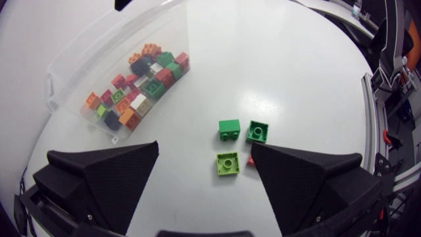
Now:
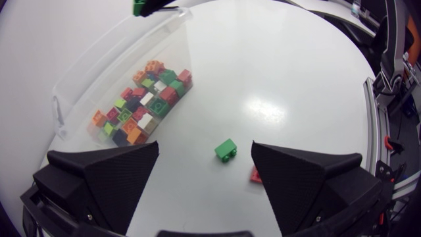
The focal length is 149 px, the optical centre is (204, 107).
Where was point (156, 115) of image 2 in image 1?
[151, 96]
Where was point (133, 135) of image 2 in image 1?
[126, 116]
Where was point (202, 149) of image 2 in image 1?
[197, 132]
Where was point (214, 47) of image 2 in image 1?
[213, 34]
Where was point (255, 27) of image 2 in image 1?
[254, 18]
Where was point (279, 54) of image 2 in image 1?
[278, 45]
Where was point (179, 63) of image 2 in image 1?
[177, 43]
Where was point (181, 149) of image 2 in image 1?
[175, 131]
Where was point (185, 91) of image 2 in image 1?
[181, 74]
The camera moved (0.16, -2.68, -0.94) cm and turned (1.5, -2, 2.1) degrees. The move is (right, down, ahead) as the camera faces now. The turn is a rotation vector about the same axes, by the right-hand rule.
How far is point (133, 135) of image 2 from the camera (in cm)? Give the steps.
In image 1: (126, 116)
Lens distortion: too large to triangulate
Depth ≈ 25.1 cm
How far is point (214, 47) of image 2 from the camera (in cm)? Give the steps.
In image 1: (213, 34)
Lens distortion: too large to triangulate
Depth ≈ 42.9 cm
